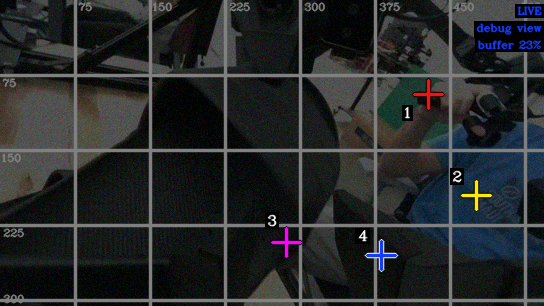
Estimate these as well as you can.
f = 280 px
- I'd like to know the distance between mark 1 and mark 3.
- 603 millimeters.
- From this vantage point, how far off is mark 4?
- 68 millimeters.
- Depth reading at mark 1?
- 599 millimeters.
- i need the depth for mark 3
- 127 millimeters.
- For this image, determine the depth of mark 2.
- 719 millimeters.
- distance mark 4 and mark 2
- 829 millimeters.
